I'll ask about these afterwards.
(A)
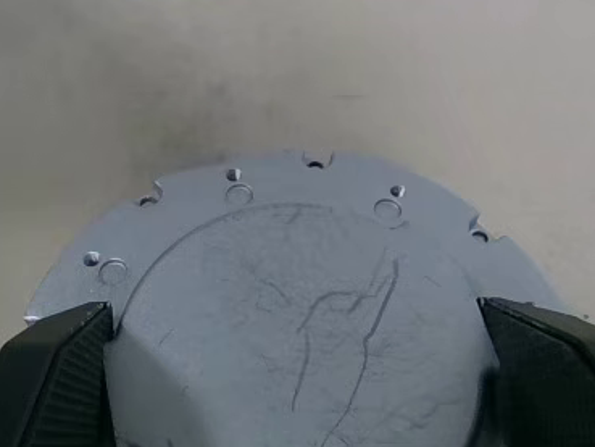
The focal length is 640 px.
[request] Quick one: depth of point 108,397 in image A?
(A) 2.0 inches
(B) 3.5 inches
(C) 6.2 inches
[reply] (B)
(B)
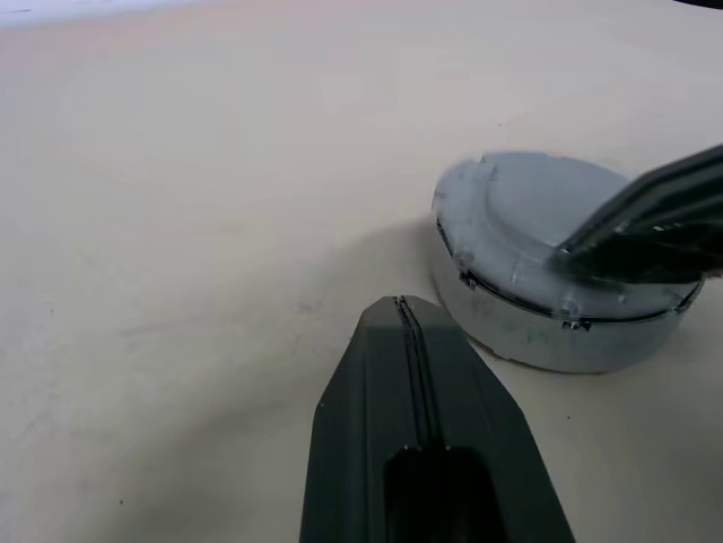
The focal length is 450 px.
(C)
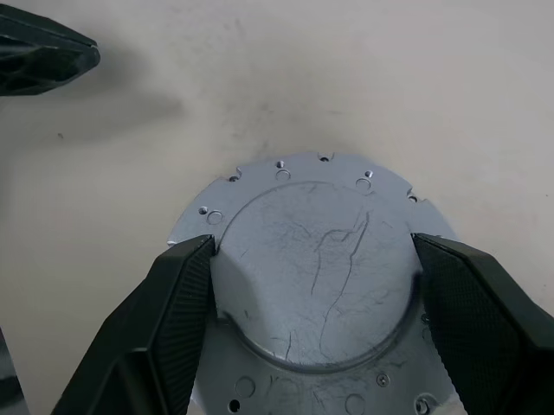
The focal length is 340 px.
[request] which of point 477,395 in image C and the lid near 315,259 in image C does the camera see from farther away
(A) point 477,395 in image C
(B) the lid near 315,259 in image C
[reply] (B)
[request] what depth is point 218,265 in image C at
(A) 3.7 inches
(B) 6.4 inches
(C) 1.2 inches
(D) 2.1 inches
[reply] (A)
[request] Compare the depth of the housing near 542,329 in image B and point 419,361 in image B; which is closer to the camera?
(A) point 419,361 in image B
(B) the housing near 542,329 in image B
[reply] (A)
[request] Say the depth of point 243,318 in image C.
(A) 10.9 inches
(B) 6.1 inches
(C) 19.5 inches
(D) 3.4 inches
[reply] (D)
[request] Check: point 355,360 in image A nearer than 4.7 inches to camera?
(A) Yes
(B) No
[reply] (A)
